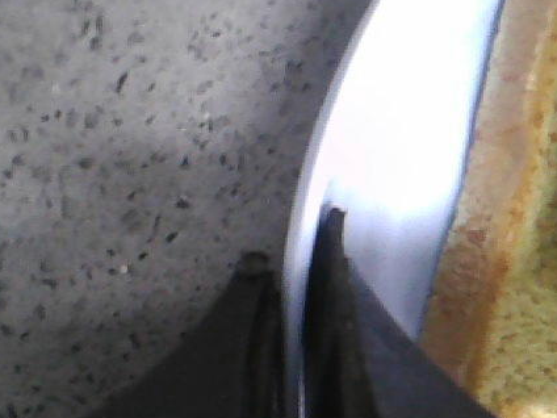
Less than 28 centimetres between the lens and pixel (x=44, y=228)? Reply YES or NO. YES
Which is the more faraway one, pixel (x=37, y=155) or pixel (x=397, y=284)? pixel (x=397, y=284)
Would pixel (x=321, y=383) be more than 7 centimetres from the camera in this shot? Reply YES or NO. YES
camera distance: pixel (x=269, y=391) less than pixel (x=191, y=224)? Reply YES or NO. YES
Where along the depth axis is pixel (x=206, y=183), counting from the camera, in cm? Number only. 13.3
